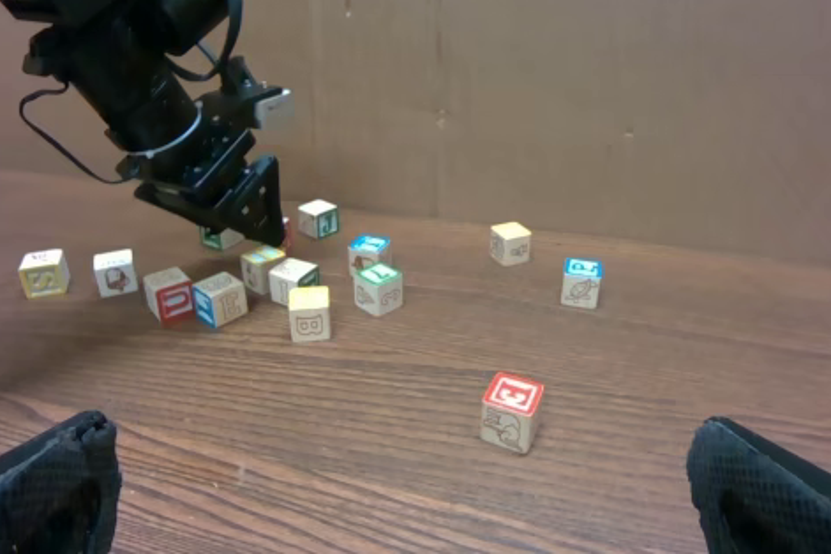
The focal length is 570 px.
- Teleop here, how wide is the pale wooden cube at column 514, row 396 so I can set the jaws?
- 31 mm.
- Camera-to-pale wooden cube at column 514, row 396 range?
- 335 mm.
